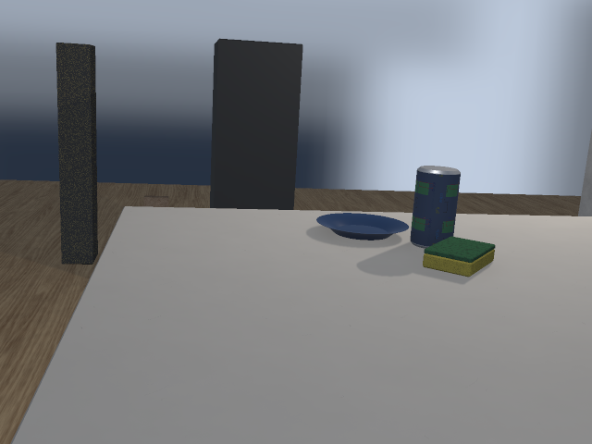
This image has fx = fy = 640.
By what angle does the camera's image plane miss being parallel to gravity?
13°.
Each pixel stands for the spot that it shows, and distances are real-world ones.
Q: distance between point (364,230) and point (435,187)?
15.6 centimetres.
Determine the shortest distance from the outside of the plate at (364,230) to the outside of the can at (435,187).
0.8 centimetres.
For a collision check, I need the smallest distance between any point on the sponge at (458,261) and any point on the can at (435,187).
1.3 centimetres.
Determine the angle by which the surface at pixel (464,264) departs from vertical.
1°.
